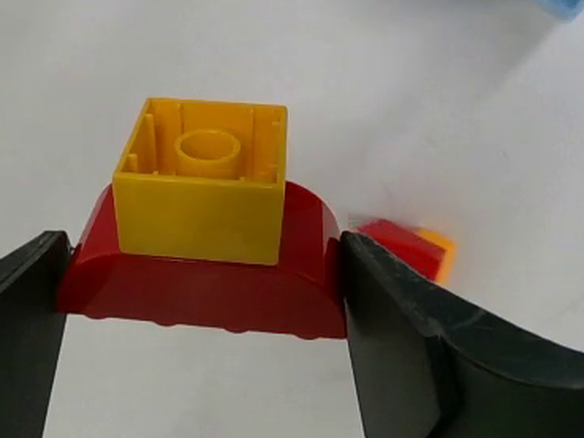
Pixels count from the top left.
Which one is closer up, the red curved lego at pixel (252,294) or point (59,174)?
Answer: The red curved lego at pixel (252,294).
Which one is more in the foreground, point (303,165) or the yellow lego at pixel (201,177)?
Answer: The yellow lego at pixel (201,177).
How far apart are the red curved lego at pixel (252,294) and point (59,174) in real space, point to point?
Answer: Around 8.7 inches.
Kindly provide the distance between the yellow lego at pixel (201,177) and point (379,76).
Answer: Around 6.4 inches.
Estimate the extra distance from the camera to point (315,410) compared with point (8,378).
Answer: Around 9.1 inches.
